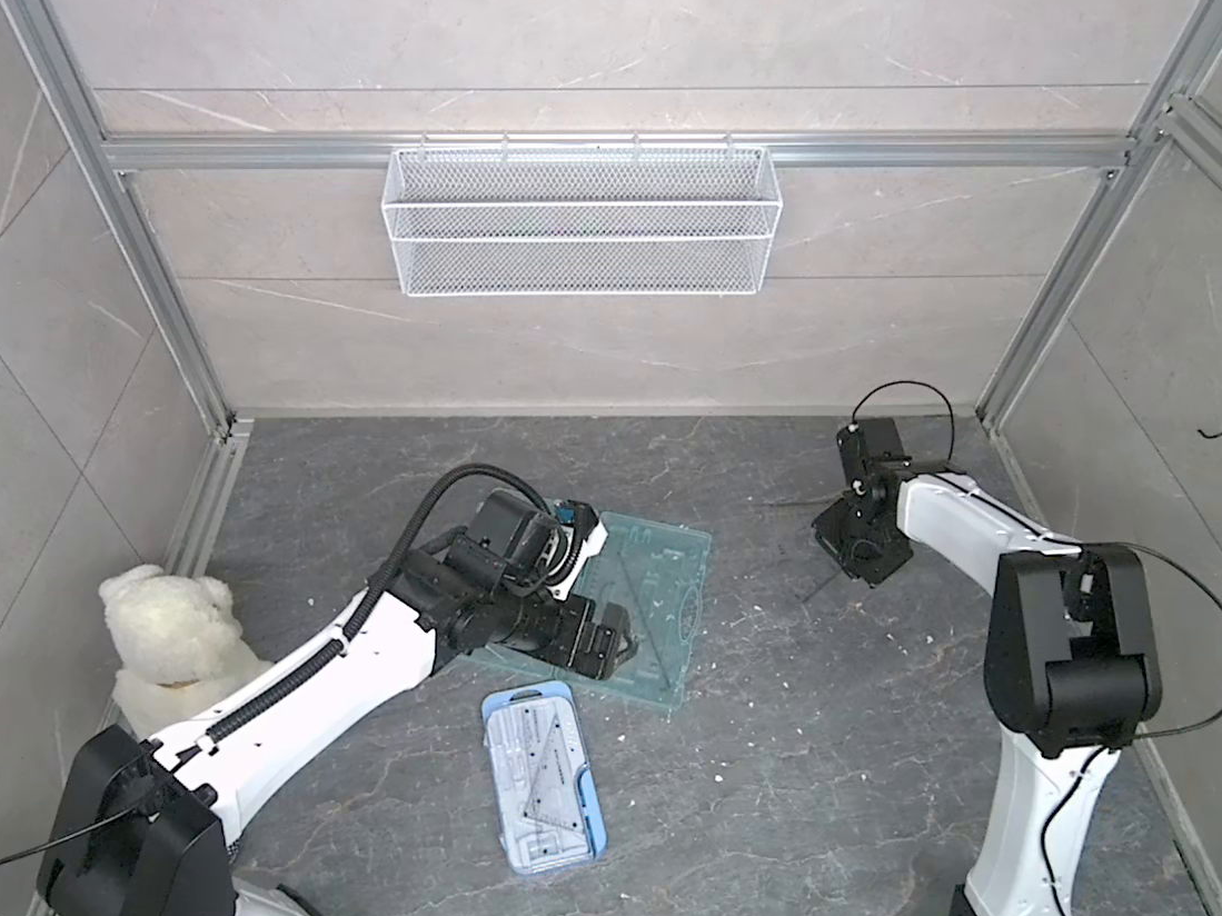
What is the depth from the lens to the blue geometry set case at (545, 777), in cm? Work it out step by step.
True size ≈ 20.0 cm
Opposite edges: (532, 683), (558, 871)
Apparent size = √((558 - 532)² + (871 - 683)²) = 190 px
Focal length ≈ 810 px
Depth = focal length × true size / apparent size = 810 × 20.0 / 190 = 85.3 cm
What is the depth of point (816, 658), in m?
0.97
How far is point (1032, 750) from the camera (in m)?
0.57
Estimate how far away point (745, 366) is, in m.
1.20
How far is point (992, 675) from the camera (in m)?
0.59
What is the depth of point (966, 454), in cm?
119.4
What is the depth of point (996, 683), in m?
0.61
